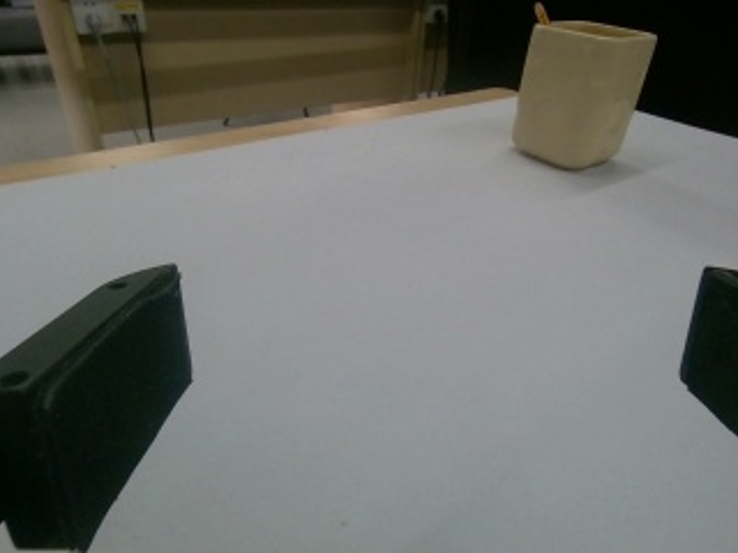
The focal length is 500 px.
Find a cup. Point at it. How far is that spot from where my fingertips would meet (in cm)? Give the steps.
Where the fingertips would meet: pixel (427, 285), depth ~ 11.2 cm
Cup: pixel (582, 77), depth ~ 40.4 cm
Ahead = object depth - fingertip depth = 40.4 - 11.2 = 29.2 cm
Right of the fingertips ~ 15.2 cm
Down from the fingertips ~ -16.4 cm
Distance = sqrt(ahead**2 + right**2 + down**2) = sqrt(29.2**2 + 15.2**2 + (-16.4)**2) = 36.8 cm
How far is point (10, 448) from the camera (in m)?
0.057
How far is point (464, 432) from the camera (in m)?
0.202
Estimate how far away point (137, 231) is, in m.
0.314
